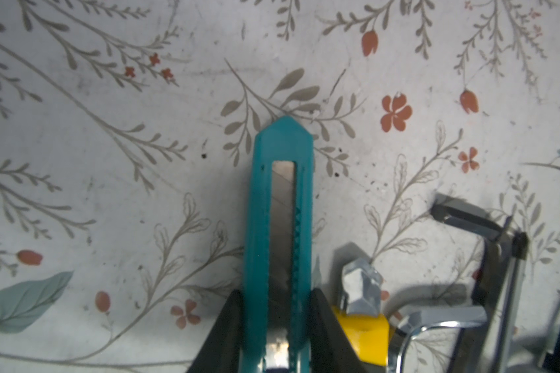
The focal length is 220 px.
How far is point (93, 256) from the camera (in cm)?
8.8
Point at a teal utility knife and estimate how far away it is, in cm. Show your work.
Position in the image: (277, 254)
Edge pixels: (245, 244), (311, 245)
Size in pixels = sqrt((311 - 245)^2 + (245 - 244)^2) = 66 px
True size ≈ 2.5 cm
Depth = focal length * true size / size in pixels = 220 * 2.5 / 66 = 8.3 cm
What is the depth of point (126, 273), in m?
0.091
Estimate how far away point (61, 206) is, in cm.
8.6
